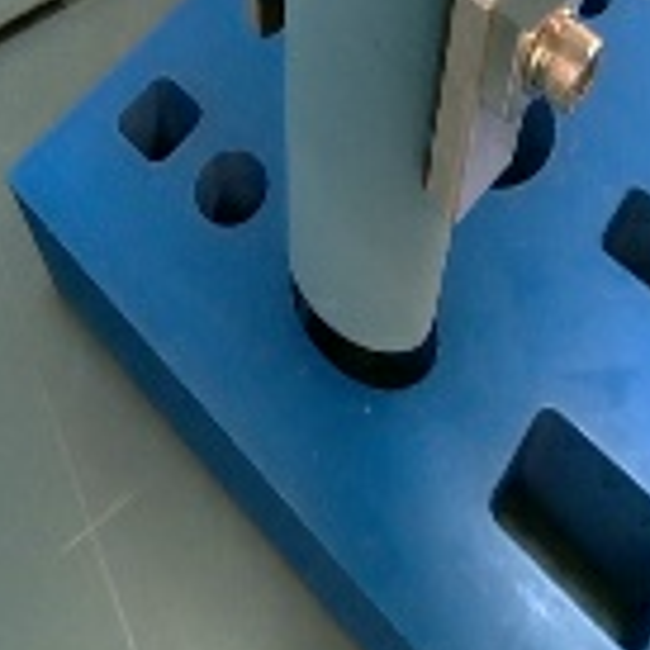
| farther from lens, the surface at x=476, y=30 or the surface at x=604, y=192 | surface at x=604, y=192 |
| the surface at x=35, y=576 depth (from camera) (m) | 0.234 |
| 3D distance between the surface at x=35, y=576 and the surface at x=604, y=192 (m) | 0.195 |
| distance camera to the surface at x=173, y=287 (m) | 0.213 |
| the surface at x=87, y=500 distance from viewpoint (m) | 0.243 |
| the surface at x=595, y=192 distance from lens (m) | 0.222 |
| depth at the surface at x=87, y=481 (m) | 0.245 |
